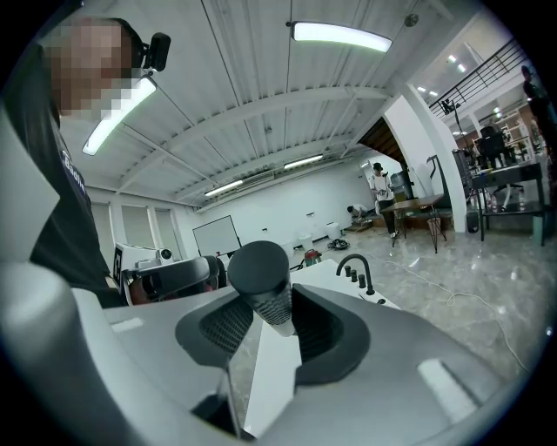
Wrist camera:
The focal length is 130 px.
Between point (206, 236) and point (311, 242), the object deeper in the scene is point (311, 242).
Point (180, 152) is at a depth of 200 cm.
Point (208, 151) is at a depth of 234 cm.
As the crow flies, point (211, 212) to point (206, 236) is 192 cm.
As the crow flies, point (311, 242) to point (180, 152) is 429 cm.
